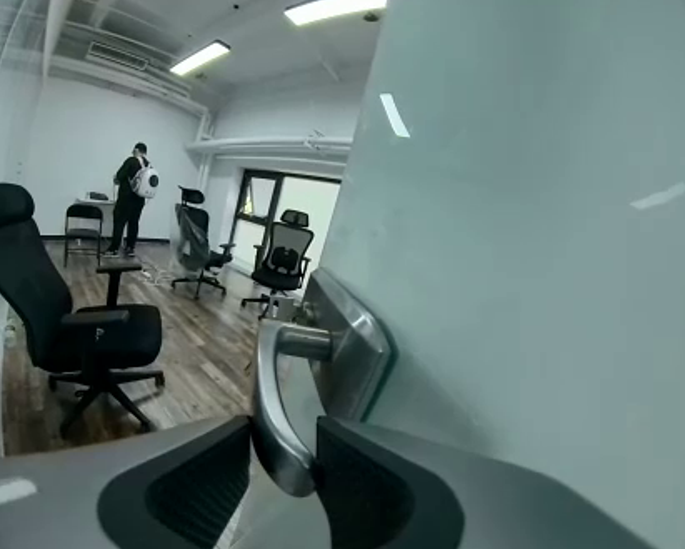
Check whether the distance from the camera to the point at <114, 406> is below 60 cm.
No

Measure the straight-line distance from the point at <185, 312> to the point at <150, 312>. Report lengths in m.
1.184 m

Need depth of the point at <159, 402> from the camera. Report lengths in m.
1.113 m

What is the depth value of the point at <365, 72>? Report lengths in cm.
270.6 cm

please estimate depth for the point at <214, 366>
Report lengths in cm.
164.3 cm

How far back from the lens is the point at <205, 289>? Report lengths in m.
2.830 m

